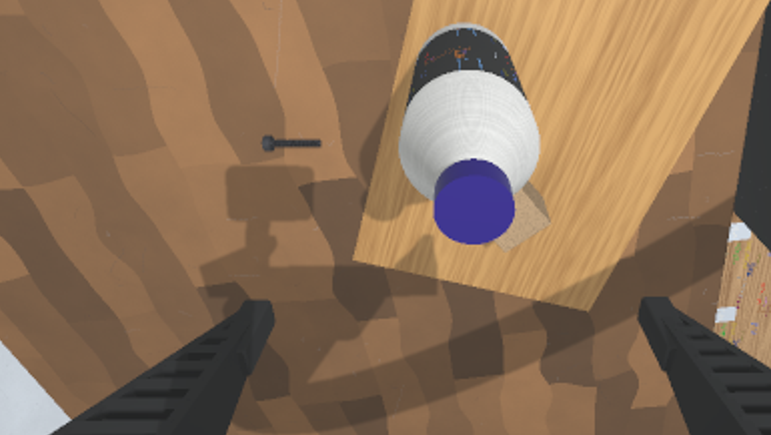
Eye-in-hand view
Q: Work out how far the gripper fingertips are from the bolt. Report lengths in m.
A: Roughly 0.243 m.
Q: From where this photo was taken, how far away is the bottle in m?
A: Roughly 0.193 m.
Q: Still short of the surface at (x=25, y=223) after the jaws advance 0.15 m straight ahead? True or false?
A: True.
Q: how far should the hand go to the side and up or down to be in front of the bottle
Report lengths in m.
A: Right: 0.005 m, up: 0.023 m.
Q: what's the in-plane offset to the surface at (x=435, y=357) from the tool tip's line
Report lengths in m.
A: Left: 0.019 m, down: 0.261 m.
Q: Operator question: is the surface at (x=25, y=223) on the right of the gripper? True or false?
A: False.
Q: Along the direction of approach, how far does the surface at (x=435, y=357) lie ahead of the tips in m?
A: Roughly 0.232 m.
